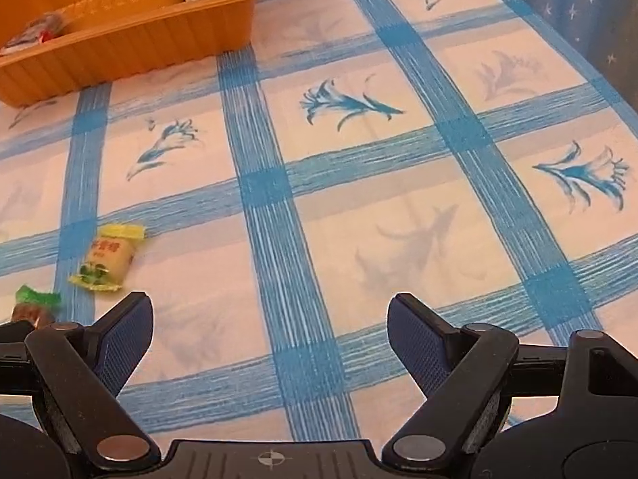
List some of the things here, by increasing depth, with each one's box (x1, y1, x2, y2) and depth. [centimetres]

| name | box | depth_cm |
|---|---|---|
| green candy packet | [15, 284, 62, 309] | 24.9 |
| yellow candy packet | [68, 223, 145, 292] | 25.3 |

